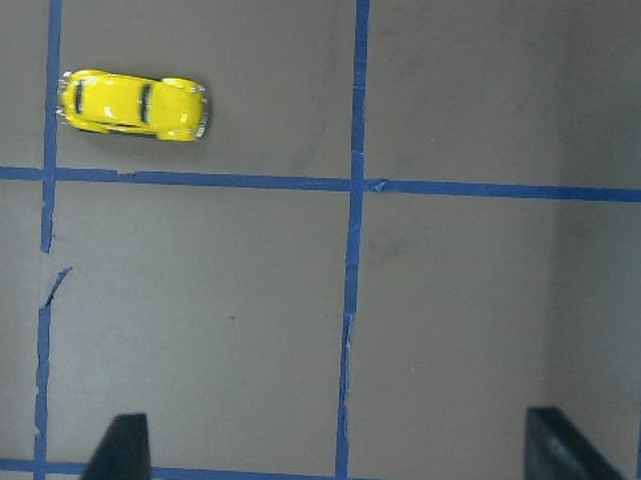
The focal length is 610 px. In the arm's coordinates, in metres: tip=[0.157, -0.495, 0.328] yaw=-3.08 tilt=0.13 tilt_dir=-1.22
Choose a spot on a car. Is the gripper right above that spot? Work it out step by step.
Car: at (100, 101)
Spot straight below the gripper: (320, 285)
Offset right in the image ≈ -0.160 m
Offset up in the image ≈ 0.143 m
Image right, in the arm's axes = (cos(yaw), sin(yaw)) = (cos(-3.08), sin(-3.08)) = (-0.998, -0.062)
Image up, in the arm's axes = (-sin(yaw), cos(yaw)) = (0.062, -0.998)
Move = offset right * image right + offset up * image up = -0.160 * (-0.998, -0.062) + 0.143 * (0.062, -0.998) = (0.169, -0.133) m
Target = tip + move = (0.157, -0.495) + (0.169, -0.133) = (0.326, -0.628) m
Distance to move = sqrt(0.169^2 + (-0.133)^2) = 0.215 m
Lined up (within 0.02 m)? 0.215 >= 0.02, so no
